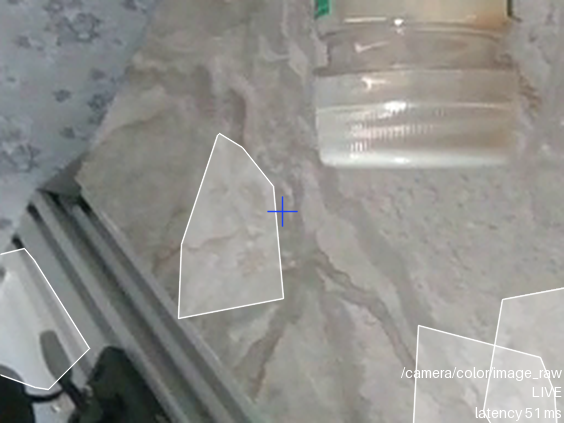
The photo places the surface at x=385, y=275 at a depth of thirty-eight centimetres.
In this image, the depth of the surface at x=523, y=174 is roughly thirty-four centimetres.
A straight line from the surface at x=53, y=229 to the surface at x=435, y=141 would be fifty-five centimetres long.
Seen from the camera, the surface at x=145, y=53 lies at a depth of sixty-two centimetres.
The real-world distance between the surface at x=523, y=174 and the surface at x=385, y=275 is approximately eight centimetres.
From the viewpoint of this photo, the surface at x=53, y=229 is sixty-seven centimetres away.
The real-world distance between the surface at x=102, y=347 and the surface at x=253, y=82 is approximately twenty centimetres.
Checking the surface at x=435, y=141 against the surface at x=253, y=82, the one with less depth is the surface at x=435, y=141.
